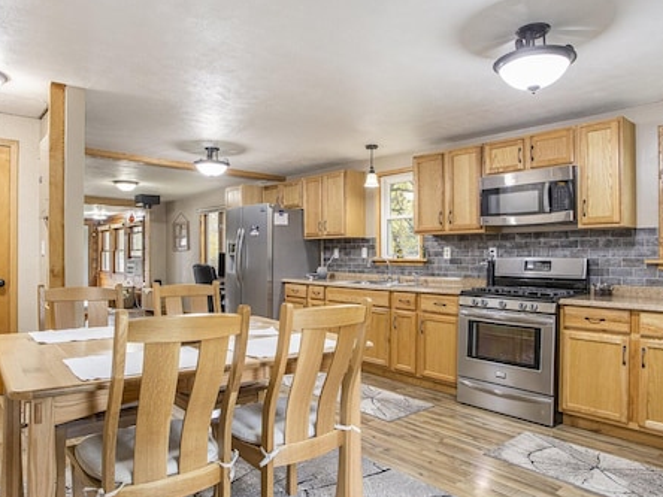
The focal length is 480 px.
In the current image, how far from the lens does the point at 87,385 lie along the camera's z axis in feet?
5.03

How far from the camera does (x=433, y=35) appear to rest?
2552 millimetres

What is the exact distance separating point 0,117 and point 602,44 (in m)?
4.40

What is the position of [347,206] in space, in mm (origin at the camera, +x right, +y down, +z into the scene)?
(179, -479, 5569)

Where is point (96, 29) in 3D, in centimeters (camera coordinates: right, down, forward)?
(-121, -113, 250)

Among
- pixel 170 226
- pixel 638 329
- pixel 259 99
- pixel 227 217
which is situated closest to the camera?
pixel 638 329

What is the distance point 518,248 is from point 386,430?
6.88ft

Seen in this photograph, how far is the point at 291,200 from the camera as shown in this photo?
20.8 ft

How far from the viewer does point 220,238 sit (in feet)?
27.8

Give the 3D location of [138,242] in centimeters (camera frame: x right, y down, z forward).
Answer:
(-433, -13, 1070)

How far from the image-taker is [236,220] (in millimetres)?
6333

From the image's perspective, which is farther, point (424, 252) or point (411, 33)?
point (424, 252)

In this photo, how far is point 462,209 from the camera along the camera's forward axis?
443 cm

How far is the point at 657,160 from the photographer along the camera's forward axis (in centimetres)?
355

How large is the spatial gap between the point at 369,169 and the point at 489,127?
159 cm

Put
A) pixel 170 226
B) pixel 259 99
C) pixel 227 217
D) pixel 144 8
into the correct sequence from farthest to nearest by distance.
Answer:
pixel 170 226, pixel 227 217, pixel 259 99, pixel 144 8

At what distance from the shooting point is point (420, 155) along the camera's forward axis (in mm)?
4762

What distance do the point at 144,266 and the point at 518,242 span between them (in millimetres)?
8154

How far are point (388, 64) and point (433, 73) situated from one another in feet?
1.07

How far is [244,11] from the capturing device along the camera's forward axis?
7.59ft

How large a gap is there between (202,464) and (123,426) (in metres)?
0.57

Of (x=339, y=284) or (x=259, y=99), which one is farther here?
(x=339, y=284)
